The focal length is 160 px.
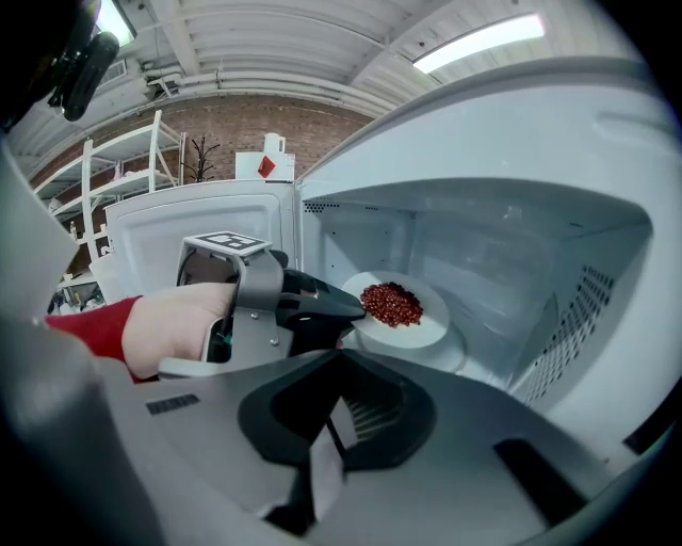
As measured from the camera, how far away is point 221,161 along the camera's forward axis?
144.8 cm

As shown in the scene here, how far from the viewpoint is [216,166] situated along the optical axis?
1.449 m

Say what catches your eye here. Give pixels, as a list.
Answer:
- turntable [453,349]
- plate [425,321]

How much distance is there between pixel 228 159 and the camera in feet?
4.847

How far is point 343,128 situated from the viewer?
6.201 feet

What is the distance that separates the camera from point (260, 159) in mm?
1160

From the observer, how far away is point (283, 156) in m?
1.241
